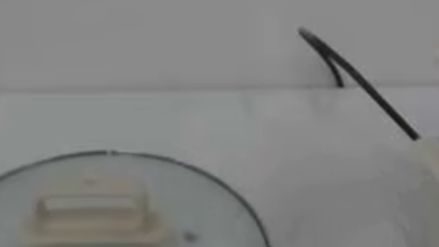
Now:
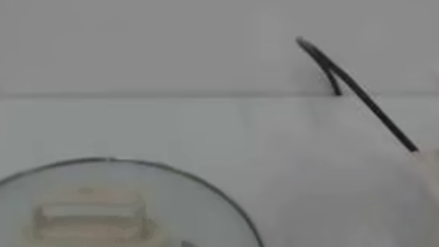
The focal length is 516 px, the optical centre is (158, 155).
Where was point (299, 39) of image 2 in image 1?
[300, 29]
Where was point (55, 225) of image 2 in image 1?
[57, 218]
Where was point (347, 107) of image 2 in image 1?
[350, 97]
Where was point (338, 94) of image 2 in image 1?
[340, 85]
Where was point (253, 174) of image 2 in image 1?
[256, 165]
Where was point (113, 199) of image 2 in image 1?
[115, 190]
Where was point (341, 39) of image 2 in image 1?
[342, 29]
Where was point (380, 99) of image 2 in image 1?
[382, 89]
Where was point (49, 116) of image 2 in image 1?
[50, 110]
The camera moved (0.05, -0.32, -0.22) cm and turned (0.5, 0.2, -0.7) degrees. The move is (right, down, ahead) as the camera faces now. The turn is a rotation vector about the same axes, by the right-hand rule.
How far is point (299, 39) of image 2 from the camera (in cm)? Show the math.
Same point in image 1: (300, 29)
Lens distortion: small
Corrected for the turn = (300, 29) rotated by (-0.5, -0.2, 0.7) degrees = (299, 36)
Parallax in y = 36 - 39 = -3 px, too small to triangulate
Estimated depth: about 60.5 cm
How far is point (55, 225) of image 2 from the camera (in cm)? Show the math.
Same point in image 1: (57, 218)
Lens distortion: small
Corrected for the turn = (57, 218) rotated by (-0.5, -0.2, 0.7) degrees = (54, 221)
Parallax in y = 221 - 225 = -4 px, too small to triangulate
Estimated depth: about 38.6 cm
